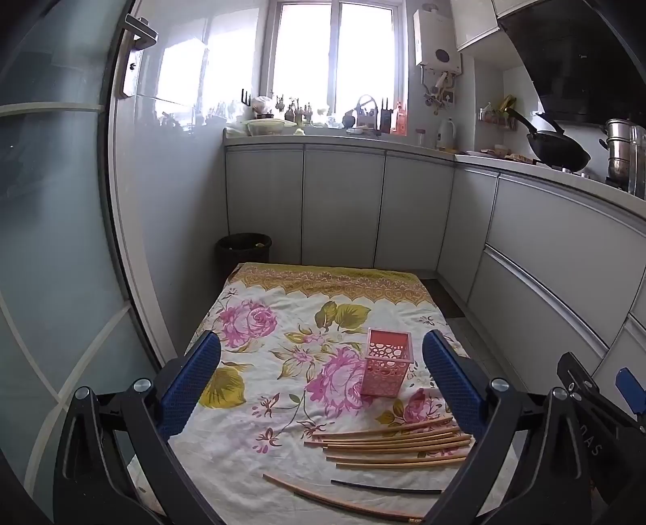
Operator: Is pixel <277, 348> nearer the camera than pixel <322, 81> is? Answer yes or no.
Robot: yes
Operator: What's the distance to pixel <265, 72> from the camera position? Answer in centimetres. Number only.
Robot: 143.4
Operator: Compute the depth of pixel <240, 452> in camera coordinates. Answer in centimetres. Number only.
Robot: 27.4
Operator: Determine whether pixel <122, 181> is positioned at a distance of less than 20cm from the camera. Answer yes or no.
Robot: no
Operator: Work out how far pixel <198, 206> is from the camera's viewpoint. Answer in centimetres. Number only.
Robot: 89.5
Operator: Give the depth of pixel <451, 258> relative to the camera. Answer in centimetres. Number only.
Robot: 123.3
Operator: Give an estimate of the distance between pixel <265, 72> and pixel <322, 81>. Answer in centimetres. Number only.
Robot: 44.7
